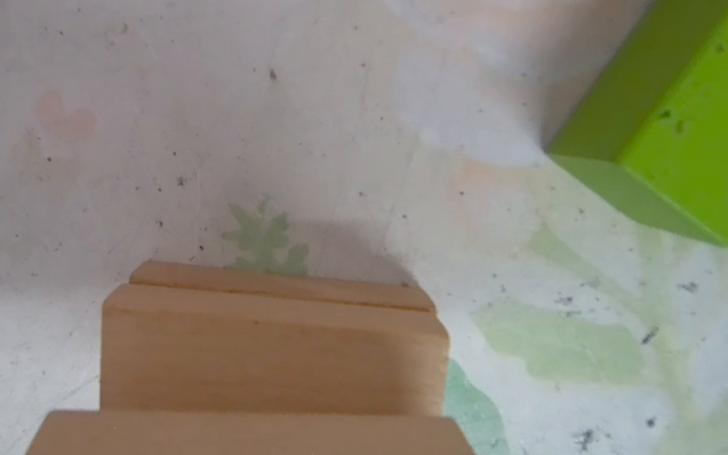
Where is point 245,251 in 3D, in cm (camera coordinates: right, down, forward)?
(-3.3, 0.6, 13.4)

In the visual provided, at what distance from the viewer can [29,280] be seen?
12.6cm

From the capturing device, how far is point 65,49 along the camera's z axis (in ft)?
0.39

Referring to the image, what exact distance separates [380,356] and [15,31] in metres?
0.12

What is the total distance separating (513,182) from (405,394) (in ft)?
0.20

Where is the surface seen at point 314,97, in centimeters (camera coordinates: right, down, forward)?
(-1.4, -3.1, 13.0)

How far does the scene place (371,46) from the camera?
13.0cm

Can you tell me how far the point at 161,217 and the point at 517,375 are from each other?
0.10 meters

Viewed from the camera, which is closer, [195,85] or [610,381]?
[195,85]

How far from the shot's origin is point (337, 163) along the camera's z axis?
13.4cm

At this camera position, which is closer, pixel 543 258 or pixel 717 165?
pixel 717 165

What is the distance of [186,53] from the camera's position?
123 millimetres

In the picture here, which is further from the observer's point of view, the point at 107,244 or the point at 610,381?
the point at 610,381

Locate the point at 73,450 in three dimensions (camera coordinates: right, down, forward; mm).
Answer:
(-48, 34, 77)

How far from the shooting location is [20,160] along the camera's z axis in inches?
4.73

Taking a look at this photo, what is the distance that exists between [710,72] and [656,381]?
8.0 cm

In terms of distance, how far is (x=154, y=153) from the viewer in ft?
0.41

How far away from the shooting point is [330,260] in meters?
0.14

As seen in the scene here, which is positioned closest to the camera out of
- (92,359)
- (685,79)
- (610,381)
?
(685,79)

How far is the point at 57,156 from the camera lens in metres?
0.12

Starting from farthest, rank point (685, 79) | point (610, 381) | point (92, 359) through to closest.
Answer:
1. point (610, 381)
2. point (92, 359)
3. point (685, 79)

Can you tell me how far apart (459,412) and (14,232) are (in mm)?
131

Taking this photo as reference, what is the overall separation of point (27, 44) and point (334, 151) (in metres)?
0.08
